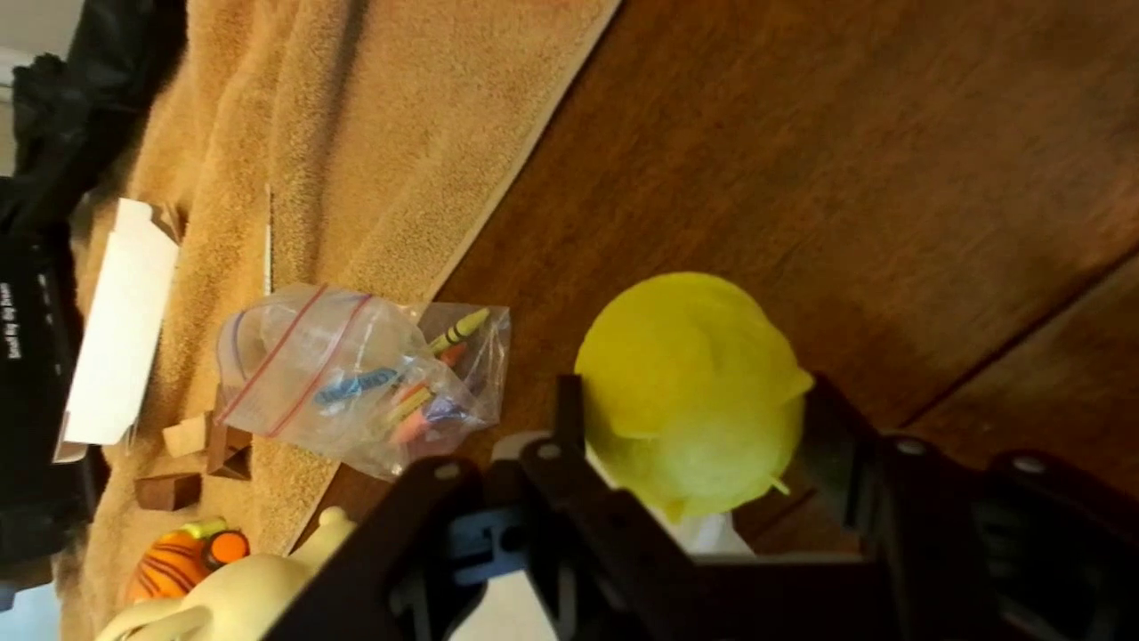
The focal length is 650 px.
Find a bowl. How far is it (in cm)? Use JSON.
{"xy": [681, 356], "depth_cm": 14.3}
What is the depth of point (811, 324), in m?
0.212
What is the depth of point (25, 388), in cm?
65.1
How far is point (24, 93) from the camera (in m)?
0.628
